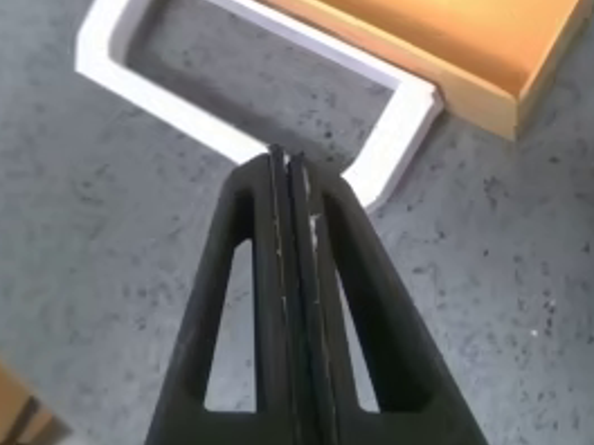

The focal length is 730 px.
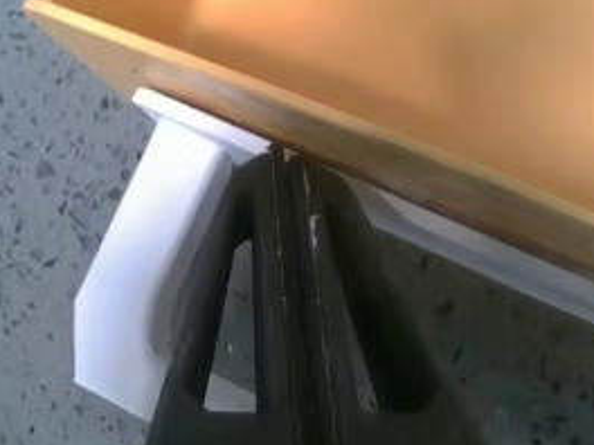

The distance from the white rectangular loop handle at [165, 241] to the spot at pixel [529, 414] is 0.087 m.
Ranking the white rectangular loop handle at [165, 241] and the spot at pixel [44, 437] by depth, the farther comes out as the spot at pixel [44, 437].
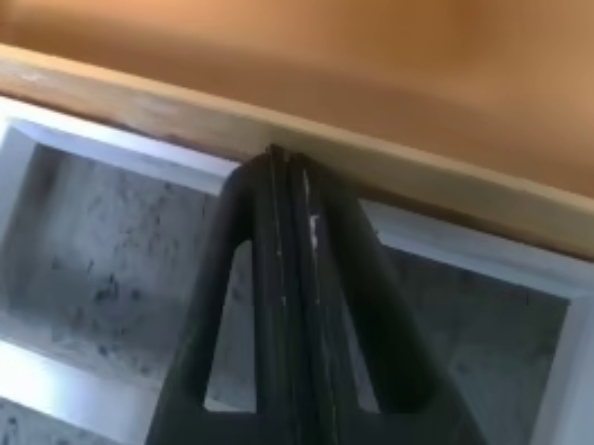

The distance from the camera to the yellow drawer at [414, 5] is 0.161 m.
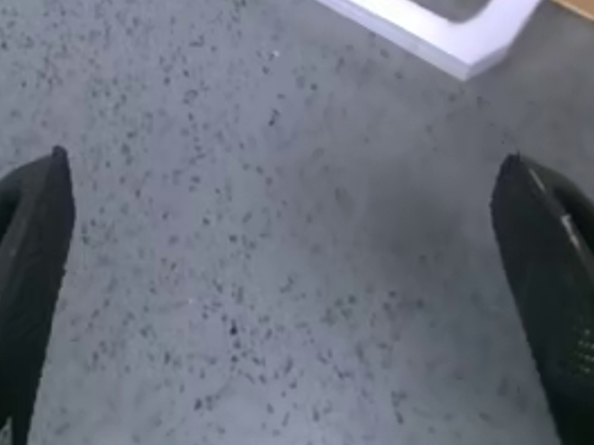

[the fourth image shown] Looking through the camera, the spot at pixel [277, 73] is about 0.307 m away.
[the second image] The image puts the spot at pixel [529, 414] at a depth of 0.163 m.
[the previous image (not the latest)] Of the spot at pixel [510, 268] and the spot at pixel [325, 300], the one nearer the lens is the spot at pixel [325, 300].
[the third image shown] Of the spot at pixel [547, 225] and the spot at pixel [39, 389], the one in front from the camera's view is the spot at pixel [547, 225].
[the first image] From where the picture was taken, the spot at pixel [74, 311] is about 0.324 m away.
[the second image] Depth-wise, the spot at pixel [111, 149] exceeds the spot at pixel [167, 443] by 0.097 m.
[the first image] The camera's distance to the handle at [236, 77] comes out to 0.317 m.
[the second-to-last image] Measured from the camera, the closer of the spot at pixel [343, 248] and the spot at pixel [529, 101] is the spot at pixel [343, 248].
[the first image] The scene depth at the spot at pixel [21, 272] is 0.333 m.
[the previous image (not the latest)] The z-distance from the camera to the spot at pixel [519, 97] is 0.157 m.
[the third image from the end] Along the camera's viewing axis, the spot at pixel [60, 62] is 0.180 m out.
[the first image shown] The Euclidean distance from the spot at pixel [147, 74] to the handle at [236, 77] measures 0.044 m.
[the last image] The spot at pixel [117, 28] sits 0.316 m from the camera.
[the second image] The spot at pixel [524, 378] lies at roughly 0.164 m from the camera.
